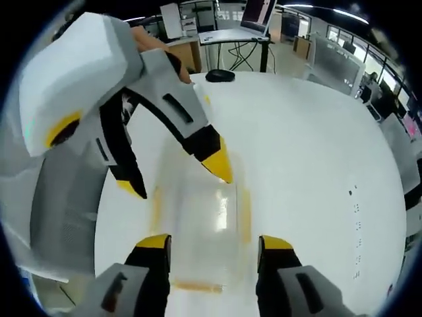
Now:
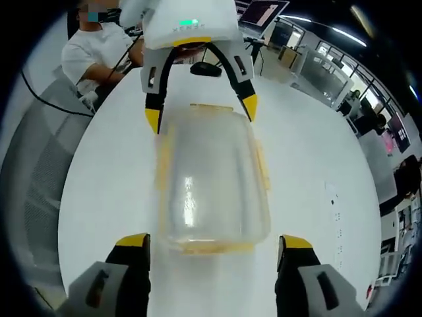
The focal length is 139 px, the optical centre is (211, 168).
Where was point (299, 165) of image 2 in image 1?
[315, 160]
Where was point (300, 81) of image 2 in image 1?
[316, 71]
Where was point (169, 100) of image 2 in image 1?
hidden
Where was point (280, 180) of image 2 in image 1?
[295, 177]
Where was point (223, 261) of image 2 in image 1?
[240, 252]
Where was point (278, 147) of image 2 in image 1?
[293, 145]
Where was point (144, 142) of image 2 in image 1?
[171, 152]
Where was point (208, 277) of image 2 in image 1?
[226, 266]
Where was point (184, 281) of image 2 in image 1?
[205, 269]
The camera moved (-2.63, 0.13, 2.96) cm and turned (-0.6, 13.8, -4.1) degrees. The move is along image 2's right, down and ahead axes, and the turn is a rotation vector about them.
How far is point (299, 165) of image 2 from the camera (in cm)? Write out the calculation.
Same point in image 1: (315, 160)
Lens distortion: too large to triangulate
Depth by eye ≈ 25.1 cm
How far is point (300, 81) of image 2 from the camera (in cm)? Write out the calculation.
Same point in image 1: (316, 71)
Lens distortion: too large to triangulate
Depth by eye ≈ 78.5 cm
